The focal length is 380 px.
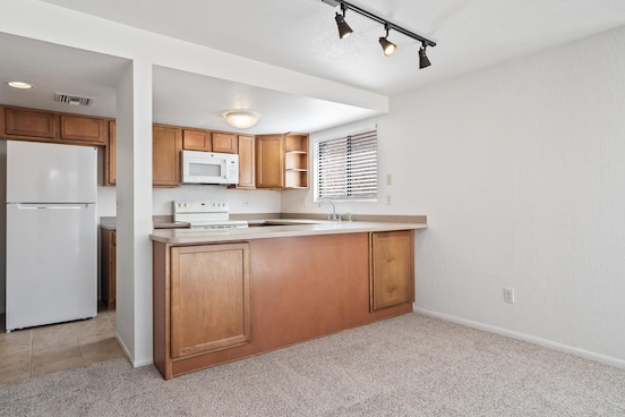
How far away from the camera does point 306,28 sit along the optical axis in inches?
100

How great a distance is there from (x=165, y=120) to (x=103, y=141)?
71 cm

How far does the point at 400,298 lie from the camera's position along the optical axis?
3.77 meters

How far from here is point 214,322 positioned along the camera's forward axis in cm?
254

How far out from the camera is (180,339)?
7.86 feet

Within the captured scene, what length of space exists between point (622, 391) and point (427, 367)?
106 centimetres

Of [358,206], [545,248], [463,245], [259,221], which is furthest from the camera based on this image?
[259,221]

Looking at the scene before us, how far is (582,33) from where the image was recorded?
105 inches

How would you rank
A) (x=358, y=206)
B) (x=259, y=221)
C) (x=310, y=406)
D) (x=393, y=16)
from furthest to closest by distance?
(x=259, y=221) → (x=358, y=206) → (x=393, y=16) → (x=310, y=406)

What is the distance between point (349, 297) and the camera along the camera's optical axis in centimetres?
334

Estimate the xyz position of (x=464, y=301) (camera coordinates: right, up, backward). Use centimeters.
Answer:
(137, -84, -348)

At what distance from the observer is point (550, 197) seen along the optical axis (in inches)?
114

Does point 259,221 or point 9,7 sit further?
point 259,221

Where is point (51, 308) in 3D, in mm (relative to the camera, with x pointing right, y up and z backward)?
(-2439, -936, -3529)

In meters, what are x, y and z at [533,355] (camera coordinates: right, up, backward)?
(1.57, -1.04, -2.76)

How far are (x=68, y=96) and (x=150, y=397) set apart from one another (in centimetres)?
274

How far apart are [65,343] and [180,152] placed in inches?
98.3

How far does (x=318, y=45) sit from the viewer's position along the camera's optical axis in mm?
2811

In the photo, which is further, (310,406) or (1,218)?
(1,218)

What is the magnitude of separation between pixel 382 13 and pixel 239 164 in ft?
10.8

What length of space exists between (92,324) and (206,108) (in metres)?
2.34

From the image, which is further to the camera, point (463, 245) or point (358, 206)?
point (358, 206)

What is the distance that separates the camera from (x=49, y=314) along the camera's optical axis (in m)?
3.52
